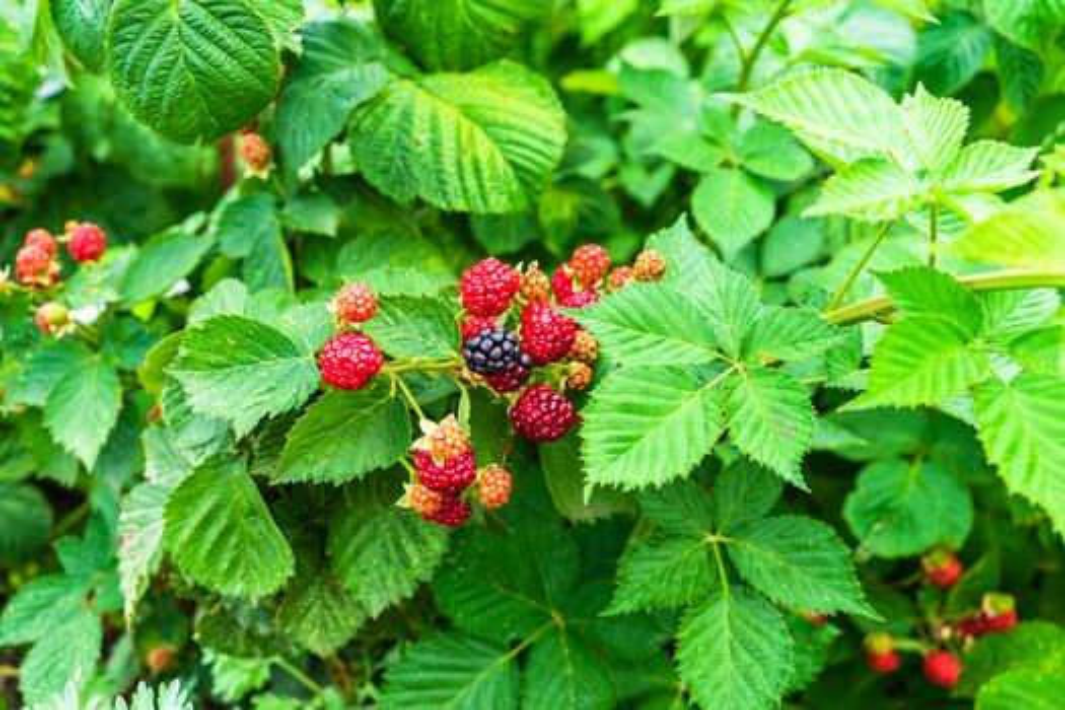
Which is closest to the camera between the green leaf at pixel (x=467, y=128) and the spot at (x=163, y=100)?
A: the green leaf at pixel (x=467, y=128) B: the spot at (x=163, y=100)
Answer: B: the spot at (x=163, y=100)
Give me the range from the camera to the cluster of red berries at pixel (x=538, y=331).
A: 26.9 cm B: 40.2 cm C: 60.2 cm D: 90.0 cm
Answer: B: 40.2 cm
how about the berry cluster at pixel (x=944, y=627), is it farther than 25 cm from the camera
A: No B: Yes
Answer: B: Yes
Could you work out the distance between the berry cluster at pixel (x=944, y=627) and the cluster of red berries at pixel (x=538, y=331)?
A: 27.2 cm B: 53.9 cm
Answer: A: 27.2 cm
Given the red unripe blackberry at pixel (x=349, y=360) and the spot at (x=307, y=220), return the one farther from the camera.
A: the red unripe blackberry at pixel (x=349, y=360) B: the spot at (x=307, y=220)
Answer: B: the spot at (x=307, y=220)
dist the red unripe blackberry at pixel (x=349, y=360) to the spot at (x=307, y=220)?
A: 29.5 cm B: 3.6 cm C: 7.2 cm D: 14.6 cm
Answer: D: 14.6 cm
